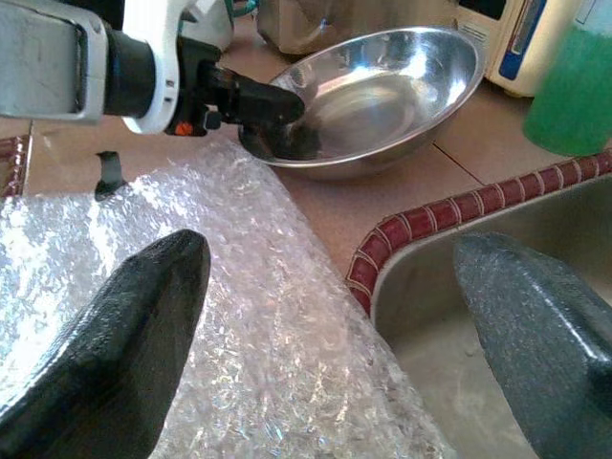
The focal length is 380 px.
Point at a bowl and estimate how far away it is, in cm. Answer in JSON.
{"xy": [383, 90], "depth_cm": 29.8}
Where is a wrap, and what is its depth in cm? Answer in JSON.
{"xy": [239, 335], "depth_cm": 15.5}
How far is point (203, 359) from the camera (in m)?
0.149
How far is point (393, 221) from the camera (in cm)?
23.6
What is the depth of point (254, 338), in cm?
15.3
